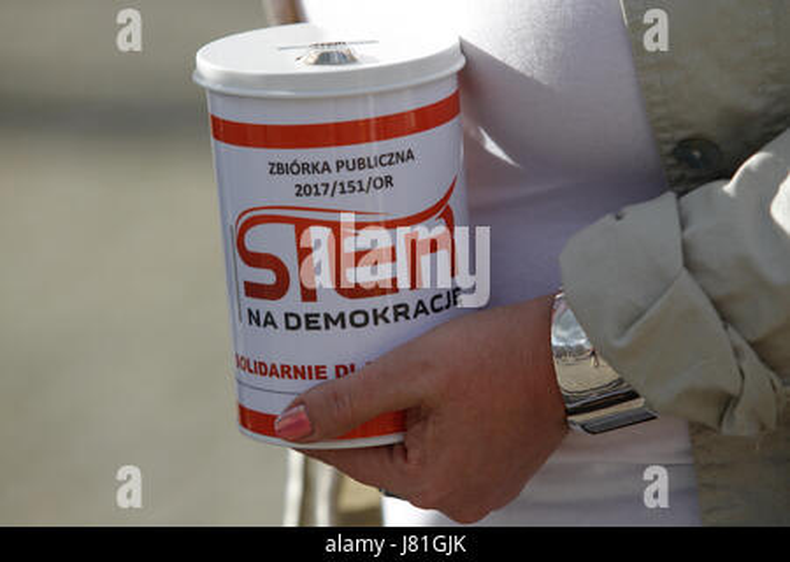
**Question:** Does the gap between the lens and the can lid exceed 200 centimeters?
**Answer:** No

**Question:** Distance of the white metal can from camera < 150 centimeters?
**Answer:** Yes

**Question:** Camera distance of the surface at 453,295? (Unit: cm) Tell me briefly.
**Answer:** Roughly 76.1 centimeters.

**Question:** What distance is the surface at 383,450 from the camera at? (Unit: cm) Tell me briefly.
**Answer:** 77.3 centimeters or so.

